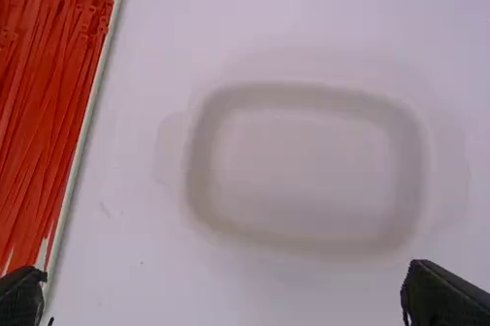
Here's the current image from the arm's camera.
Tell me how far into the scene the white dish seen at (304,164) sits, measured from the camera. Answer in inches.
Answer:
Around 13.0 inches
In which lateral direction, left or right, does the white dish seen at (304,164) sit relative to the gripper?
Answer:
Right
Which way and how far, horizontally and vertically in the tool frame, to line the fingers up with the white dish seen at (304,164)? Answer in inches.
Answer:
Right by 2.7 inches, down by 3.4 inches
